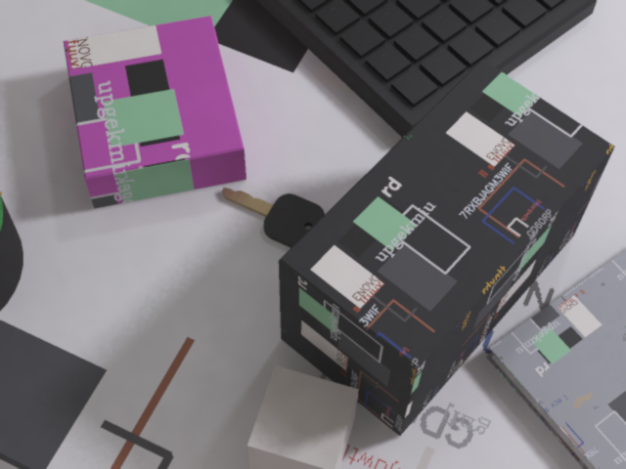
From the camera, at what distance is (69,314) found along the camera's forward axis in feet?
1.561

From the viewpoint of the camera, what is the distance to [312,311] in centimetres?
41.9

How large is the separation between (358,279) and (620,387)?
13.1 cm

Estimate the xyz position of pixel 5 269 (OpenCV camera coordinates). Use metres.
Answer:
(-0.133, 0.015, 0.464)

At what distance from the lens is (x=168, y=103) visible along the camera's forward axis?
0.499 meters

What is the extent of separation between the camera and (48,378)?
461 mm

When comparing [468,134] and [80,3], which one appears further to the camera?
[80,3]

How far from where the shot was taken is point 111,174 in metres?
0.481

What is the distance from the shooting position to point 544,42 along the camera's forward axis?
0.545 meters

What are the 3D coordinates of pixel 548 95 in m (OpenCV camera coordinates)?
(0.118, -0.070, 0.539)

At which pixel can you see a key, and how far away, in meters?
(280,214), 0.499 meters

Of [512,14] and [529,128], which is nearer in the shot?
[529,128]

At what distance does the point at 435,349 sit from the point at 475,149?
0.089 meters

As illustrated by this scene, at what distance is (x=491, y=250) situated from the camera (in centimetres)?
40.9

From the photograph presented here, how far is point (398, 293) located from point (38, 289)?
17.5 centimetres

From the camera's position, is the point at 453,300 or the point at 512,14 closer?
the point at 453,300

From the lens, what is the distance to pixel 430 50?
531 mm

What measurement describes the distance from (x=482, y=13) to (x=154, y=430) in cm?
26.3
